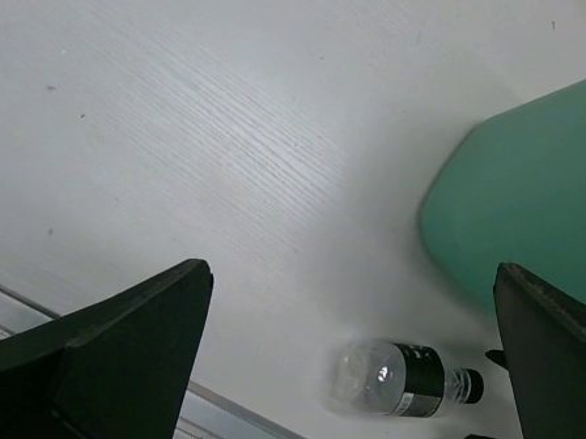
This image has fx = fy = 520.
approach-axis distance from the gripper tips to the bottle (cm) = 8
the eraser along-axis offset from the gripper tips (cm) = No eraser in view.
